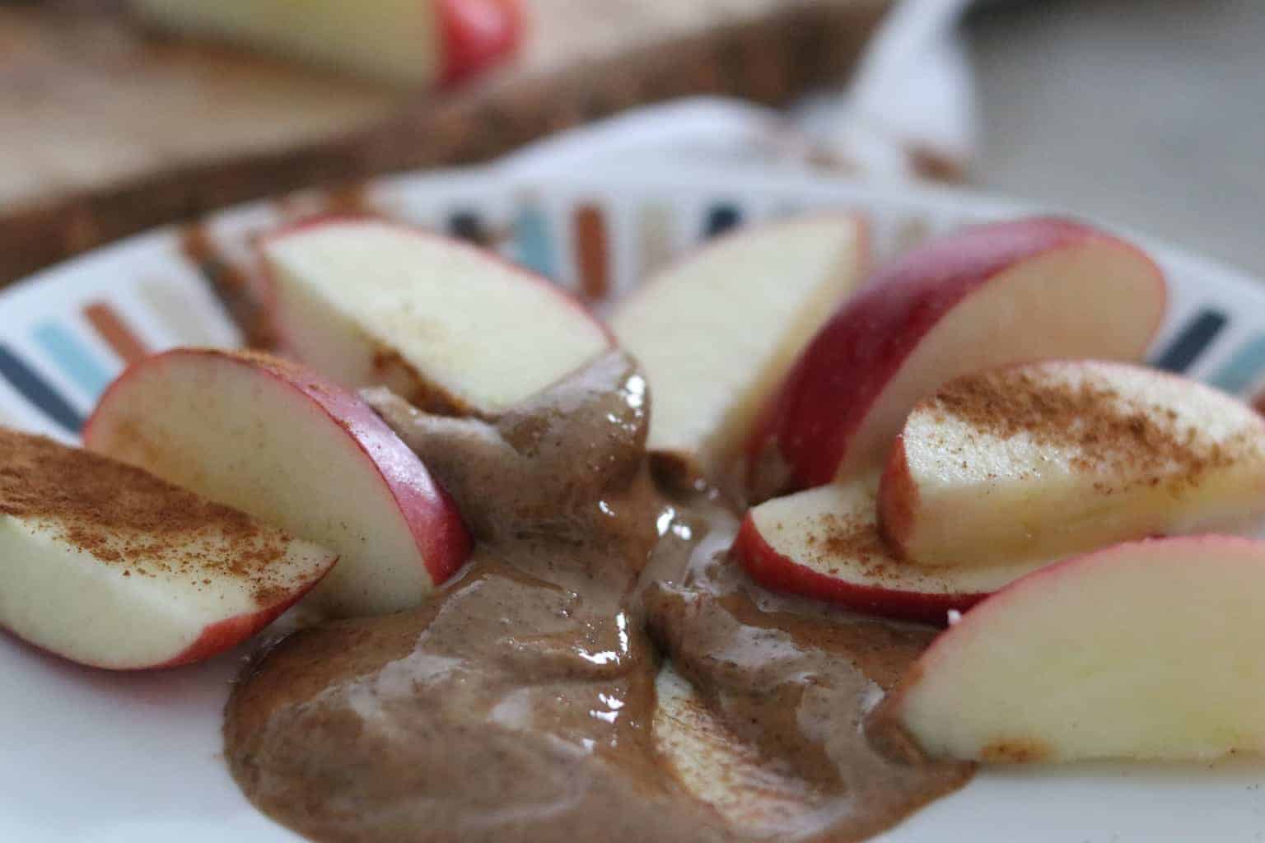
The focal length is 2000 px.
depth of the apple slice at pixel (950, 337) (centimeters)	28.6
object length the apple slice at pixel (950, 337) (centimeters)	6.3
